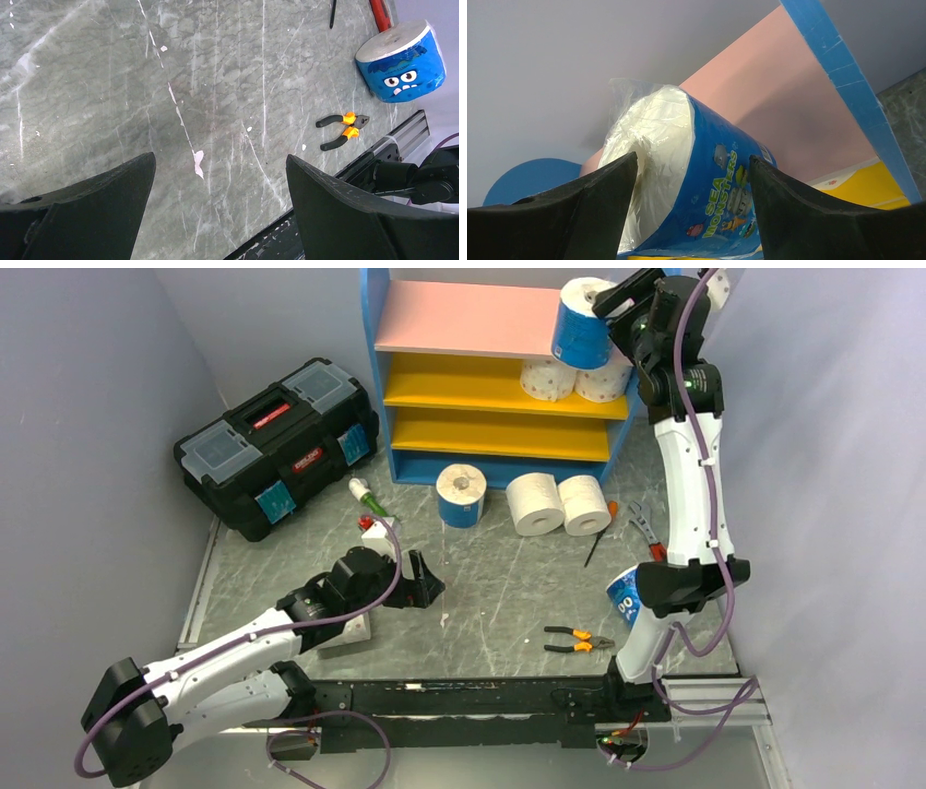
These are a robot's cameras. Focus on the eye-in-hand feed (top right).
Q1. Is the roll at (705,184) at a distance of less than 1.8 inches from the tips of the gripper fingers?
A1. Yes.

